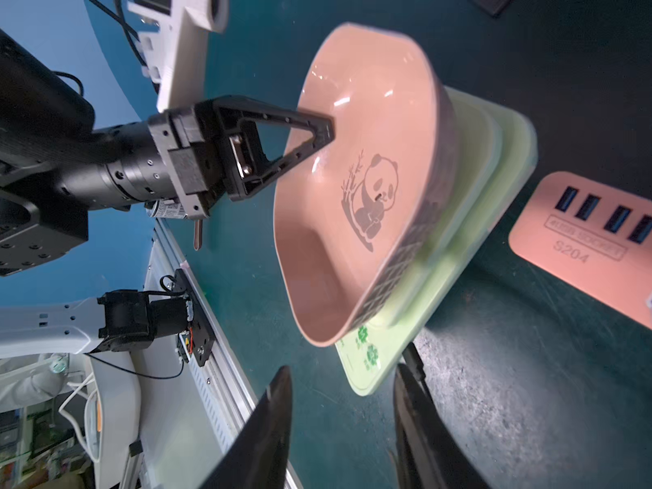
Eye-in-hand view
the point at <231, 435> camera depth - 45 cm
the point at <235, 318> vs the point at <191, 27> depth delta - 29 cm
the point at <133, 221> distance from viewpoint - 73 cm
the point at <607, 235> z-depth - 13 cm
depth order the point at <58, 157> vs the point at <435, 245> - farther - The point at <58, 157>
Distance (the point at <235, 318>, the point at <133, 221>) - 48 cm
